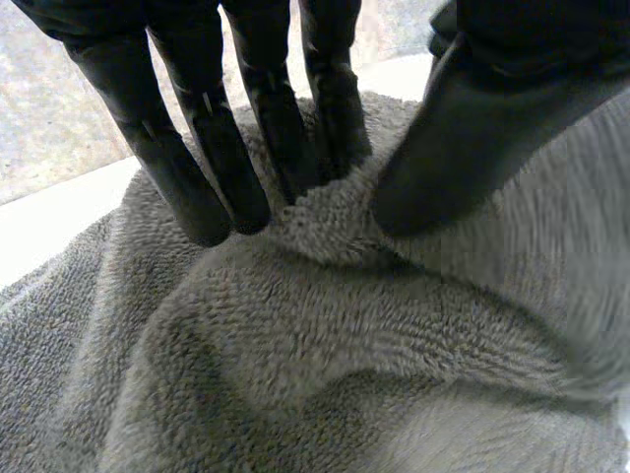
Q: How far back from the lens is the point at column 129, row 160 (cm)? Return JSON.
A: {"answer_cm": 63.7}
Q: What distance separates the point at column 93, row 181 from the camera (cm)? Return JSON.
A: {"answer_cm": 58.0}
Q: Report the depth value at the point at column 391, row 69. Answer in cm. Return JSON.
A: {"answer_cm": 80.3}
